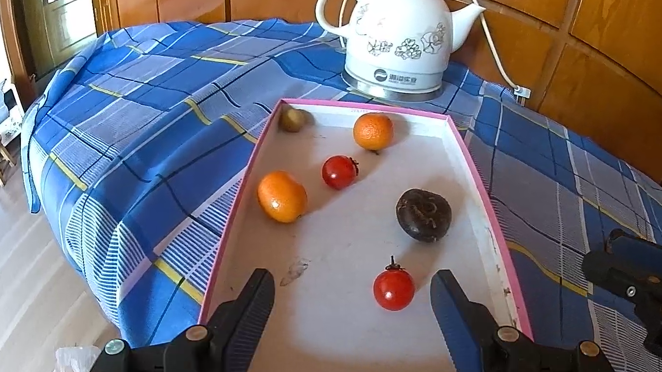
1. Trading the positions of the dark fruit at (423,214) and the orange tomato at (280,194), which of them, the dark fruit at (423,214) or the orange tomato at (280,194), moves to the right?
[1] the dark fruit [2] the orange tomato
2
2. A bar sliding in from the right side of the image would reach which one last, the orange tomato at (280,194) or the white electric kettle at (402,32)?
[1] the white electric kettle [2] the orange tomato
2
